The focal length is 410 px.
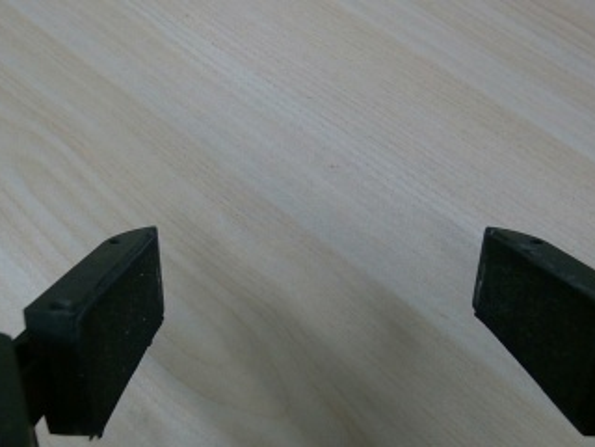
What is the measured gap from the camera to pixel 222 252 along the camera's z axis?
0.432ft

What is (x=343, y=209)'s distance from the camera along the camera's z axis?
0.136 meters

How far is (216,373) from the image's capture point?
0.121m

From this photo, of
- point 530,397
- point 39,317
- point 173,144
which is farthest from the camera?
point 173,144

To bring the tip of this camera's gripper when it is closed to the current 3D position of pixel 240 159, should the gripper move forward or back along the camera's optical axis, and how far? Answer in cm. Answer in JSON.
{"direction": "forward", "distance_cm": 2.8}

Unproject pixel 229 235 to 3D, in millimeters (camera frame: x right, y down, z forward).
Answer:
(-23, 4, 133)

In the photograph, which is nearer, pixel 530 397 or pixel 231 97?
pixel 530 397

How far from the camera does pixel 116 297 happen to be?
7.1cm

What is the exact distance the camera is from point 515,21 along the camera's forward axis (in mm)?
158

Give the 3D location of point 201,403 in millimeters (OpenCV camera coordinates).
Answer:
(-29, 53, 119)

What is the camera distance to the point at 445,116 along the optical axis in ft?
0.479

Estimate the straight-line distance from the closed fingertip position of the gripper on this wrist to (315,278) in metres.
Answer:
0.020

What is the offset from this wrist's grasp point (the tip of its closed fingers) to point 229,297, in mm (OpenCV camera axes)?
(-27, 17, 15)

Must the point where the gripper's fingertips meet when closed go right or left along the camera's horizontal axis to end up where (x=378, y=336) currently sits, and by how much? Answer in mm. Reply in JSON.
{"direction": "right", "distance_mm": 20}

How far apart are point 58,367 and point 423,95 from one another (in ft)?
0.454

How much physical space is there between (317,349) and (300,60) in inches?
4.08

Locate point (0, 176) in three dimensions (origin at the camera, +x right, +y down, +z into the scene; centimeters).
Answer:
(-10.5, -1.7, 13.8)

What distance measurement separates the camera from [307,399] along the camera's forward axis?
0.392 ft

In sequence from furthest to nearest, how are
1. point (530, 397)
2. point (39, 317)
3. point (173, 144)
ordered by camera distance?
point (173, 144), point (530, 397), point (39, 317)

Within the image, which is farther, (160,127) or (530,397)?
(160,127)

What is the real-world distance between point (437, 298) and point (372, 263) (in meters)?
0.023

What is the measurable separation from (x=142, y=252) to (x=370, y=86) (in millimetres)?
106

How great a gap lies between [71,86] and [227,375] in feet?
0.392

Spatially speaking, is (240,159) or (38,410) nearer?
(38,410)

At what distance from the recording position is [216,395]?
0.392ft

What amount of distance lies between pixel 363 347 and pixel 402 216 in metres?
0.044

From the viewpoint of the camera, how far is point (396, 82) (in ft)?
0.491
